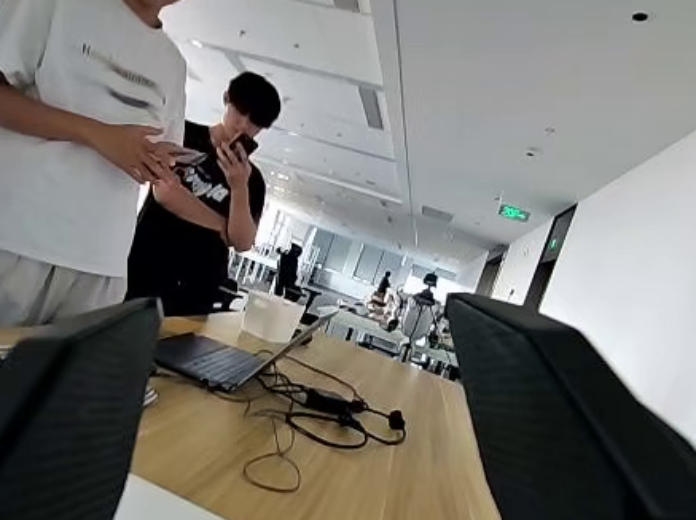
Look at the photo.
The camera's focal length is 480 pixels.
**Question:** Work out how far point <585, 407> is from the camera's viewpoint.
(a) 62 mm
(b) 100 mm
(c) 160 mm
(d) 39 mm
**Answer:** (a) 62 mm

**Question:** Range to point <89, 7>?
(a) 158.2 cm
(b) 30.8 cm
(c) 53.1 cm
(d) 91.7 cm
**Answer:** (d) 91.7 cm

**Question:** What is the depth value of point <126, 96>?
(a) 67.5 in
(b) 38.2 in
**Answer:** (b) 38.2 in

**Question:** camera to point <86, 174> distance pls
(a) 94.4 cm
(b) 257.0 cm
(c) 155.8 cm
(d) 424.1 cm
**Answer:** (a) 94.4 cm

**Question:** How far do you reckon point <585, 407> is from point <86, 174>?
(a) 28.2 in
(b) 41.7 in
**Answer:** (b) 41.7 in

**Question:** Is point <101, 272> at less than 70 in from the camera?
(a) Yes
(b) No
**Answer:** (a) Yes

